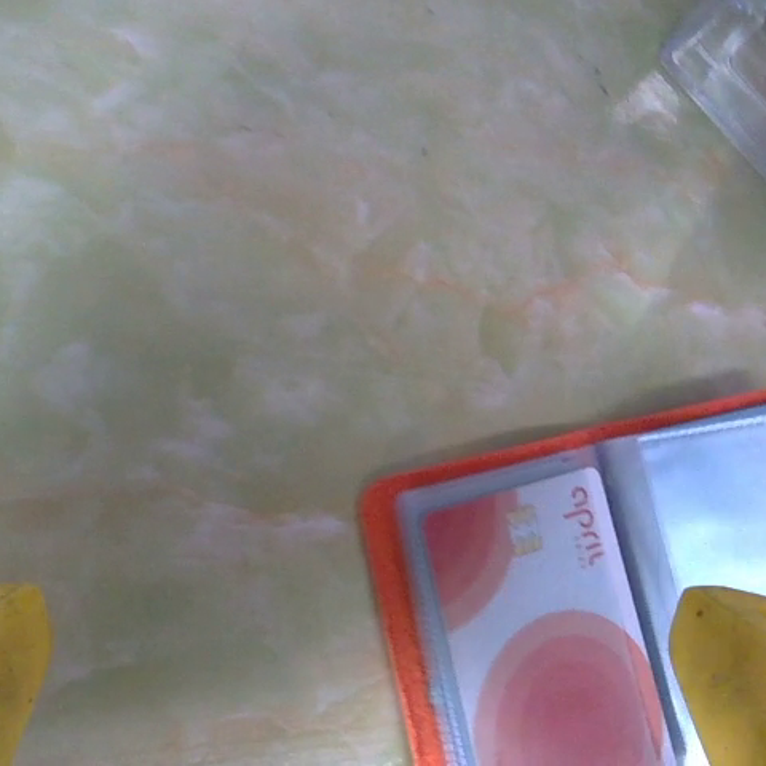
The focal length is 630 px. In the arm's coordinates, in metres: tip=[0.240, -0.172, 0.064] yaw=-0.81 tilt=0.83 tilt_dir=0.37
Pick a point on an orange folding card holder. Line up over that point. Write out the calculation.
Orange folding card holder: at (385, 541)
Going straight down, the gripper lands at: (271, 563)
Offset right in the image ≈ 0.027 m
Offset up in the image ≈ 0.004 m
Image right, in the arm's axes = (cos(yaw), sin(yaw)) = (cos(-0.81), sin(-0.81)) = (0.689, -0.724)
Image up, in the arm's axes = (-sin(yaw), cos(yaw)) = (0.724, 0.689)
Move = offset right × image right + offset up × image up = 0.027 × (0.689, -0.724) + 0.004 × (0.724, 0.689) = (0.021, -0.017) m
New position = tip + move = (0.240, -0.172) + (0.021, -0.017) = (0.261, -0.189) m
Distance to move = √(0.021² + (-0.017)²) = 0.027 m
Lined up before moving (within 0.02 m)? 0.027 ≥ 0.02, so no
